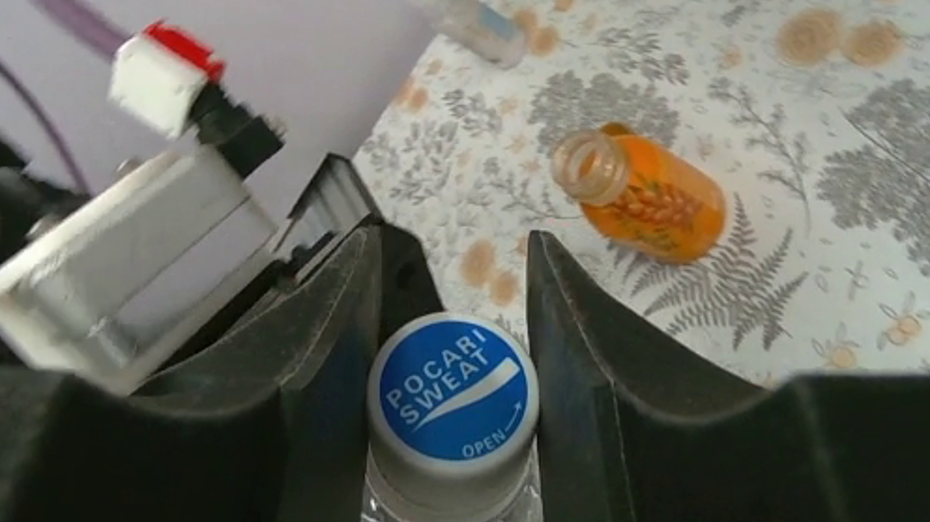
Prompt: Which has fewer pixel columns between it and the image's left edge: the labelled bottle at [640, 195] or the white cap at [453, 382]?
Response: The white cap

Prompt: Is it a mistake to think the white cap at [453, 382] is larger in real life than the labelled bottle at [640, 195]?
Response: Yes

Prompt: If they were matching objects, which would take up more pixels in this wrist-camera shot, the labelled bottle at [640, 195] or the white cap at [453, 382]?
Response: The white cap

Prompt: A person facing the same way as the camera: which side of the white cap at [453, 382] is the labelled bottle at [640, 195] on for them, right or left?
Response: Right

Prompt: Suppose the right arm holds the labelled bottle at [640, 195] and the left arm holds the white cap at [453, 382], each across its width. Which arm has its fingers farther apart, right arm or left arm?
Response: Right arm

Prompt: Suppose a leash fixed at the camera lets a toy go as far as the labelled bottle at [640, 195] at most. Could the toy get to the white cap at [453, 382]?
Response: Yes

